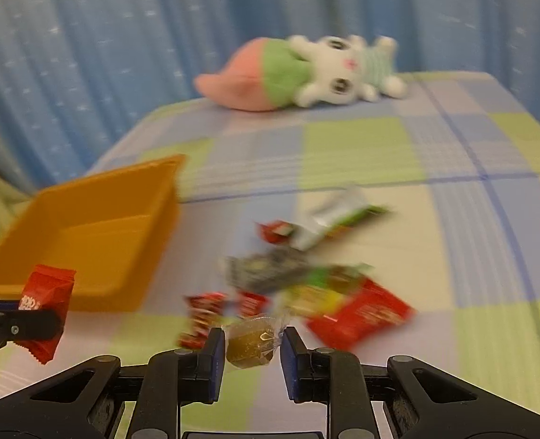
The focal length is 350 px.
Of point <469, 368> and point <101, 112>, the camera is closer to point <469, 368>.
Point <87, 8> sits 28.7 in from the camera.
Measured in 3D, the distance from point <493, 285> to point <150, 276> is 13.0 in.
